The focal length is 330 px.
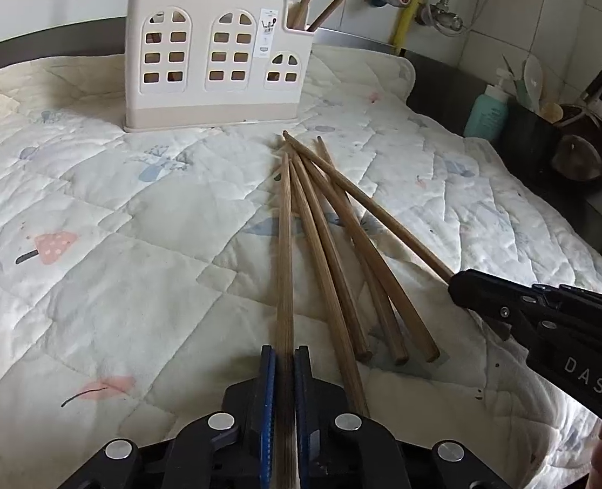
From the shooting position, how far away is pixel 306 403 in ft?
0.278

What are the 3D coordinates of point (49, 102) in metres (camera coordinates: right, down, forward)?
(-0.321, -0.194, 0.311)

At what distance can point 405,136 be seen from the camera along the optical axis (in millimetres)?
410

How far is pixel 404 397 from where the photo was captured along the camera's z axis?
123 mm

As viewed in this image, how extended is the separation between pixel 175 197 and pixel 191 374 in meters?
0.123

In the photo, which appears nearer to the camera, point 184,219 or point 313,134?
point 184,219

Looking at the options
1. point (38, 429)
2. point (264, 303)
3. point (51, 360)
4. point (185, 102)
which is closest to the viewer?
point (38, 429)

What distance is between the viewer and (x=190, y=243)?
17.0cm

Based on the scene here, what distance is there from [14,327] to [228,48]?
0.282 metres

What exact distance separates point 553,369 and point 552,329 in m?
0.016

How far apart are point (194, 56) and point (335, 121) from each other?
0.195 m

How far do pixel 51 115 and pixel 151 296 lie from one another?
33.4cm

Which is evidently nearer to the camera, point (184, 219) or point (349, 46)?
point (184, 219)

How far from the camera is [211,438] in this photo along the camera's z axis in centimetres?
6.8

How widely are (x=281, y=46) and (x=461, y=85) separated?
0.510m

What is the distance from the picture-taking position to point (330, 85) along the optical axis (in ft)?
1.639

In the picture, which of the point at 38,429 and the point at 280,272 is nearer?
the point at 38,429

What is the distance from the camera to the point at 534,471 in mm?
97

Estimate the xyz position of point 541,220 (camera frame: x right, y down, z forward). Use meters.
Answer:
(0.282, -0.034, 0.315)

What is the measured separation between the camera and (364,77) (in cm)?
52.1

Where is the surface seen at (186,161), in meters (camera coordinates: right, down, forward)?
(-0.088, -0.066, 0.242)

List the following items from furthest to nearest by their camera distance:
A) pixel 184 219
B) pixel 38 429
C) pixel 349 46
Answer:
1. pixel 349 46
2. pixel 184 219
3. pixel 38 429

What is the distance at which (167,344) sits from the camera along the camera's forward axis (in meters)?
0.122
